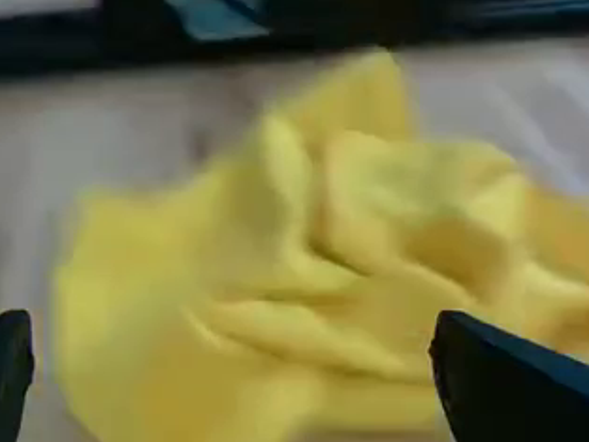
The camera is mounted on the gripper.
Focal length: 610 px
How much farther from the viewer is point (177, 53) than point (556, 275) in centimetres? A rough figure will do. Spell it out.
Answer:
sixteen centimetres
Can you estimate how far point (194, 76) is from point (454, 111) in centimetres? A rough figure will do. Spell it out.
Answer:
sixteen centimetres
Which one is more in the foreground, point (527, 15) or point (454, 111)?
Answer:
point (454, 111)
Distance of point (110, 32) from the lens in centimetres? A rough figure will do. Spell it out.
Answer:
thirty-nine centimetres
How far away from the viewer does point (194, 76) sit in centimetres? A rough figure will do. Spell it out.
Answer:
forty centimetres
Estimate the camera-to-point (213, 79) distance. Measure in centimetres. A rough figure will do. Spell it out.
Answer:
forty centimetres
